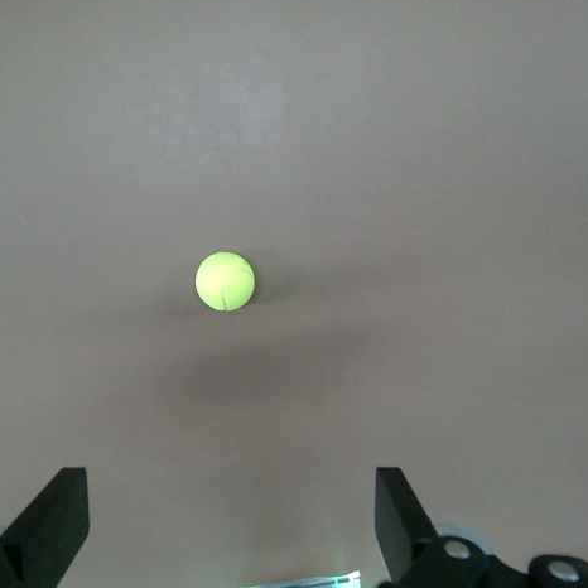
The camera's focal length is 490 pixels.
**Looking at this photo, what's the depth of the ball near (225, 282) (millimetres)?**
roughly 529mm

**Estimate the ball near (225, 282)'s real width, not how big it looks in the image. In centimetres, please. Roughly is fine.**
roughly 7cm

